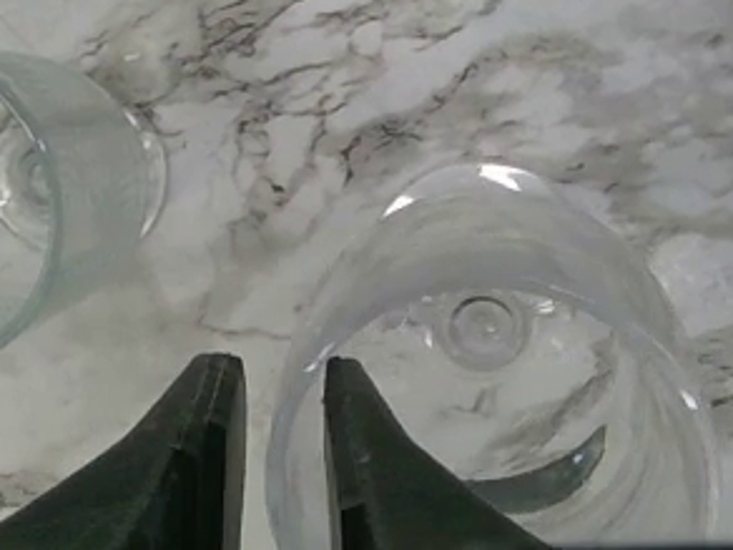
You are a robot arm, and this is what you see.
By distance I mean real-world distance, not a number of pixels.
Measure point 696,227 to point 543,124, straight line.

5.6 centimeters.

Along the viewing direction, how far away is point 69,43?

29.6 centimeters.

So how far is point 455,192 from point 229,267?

7.3 centimeters.

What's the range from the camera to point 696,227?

30.1 centimeters.

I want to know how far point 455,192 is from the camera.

30.0 centimeters.

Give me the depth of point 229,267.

30.6 centimeters.

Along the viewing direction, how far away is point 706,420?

30.7 centimeters.

